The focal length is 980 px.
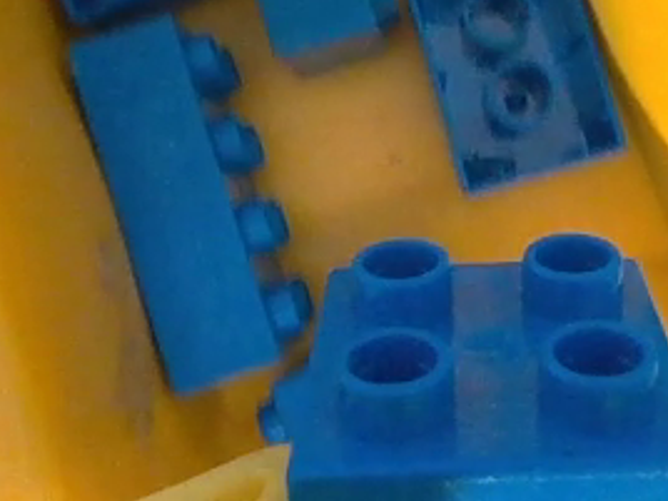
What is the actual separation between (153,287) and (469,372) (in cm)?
10.8

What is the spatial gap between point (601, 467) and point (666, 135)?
0.11m

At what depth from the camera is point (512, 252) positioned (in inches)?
7.88

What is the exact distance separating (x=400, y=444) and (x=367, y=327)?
17mm

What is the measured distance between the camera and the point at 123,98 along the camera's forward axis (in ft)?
0.58

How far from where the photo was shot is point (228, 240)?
176 millimetres

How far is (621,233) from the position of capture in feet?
0.65

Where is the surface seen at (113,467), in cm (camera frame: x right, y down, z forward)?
(-3.1, 3.1, 15.1)

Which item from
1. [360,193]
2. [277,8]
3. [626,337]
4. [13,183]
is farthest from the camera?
[360,193]

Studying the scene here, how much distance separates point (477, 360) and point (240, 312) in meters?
0.10

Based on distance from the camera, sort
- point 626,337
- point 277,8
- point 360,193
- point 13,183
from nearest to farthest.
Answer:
point 626,337
point 13,183
point 277,8
point 360,193

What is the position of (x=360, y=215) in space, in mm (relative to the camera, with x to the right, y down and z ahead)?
(6, -7, 204)

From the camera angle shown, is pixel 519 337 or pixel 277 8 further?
pixel 277 8

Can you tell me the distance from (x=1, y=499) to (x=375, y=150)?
98 millimetres

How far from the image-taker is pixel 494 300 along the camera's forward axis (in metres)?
0.09

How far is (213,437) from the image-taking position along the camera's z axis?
19.4 centimetres

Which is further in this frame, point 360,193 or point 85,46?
point 360,193

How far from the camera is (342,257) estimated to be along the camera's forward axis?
204 millimetres

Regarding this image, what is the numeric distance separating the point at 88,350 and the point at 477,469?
0.10m

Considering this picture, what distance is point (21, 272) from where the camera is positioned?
14.2 centimetres

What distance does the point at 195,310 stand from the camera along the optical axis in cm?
17.7

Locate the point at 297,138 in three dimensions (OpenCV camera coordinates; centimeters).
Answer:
(-0.7, -2.3, 20.4)

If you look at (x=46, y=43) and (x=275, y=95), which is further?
(x=275, y=95)
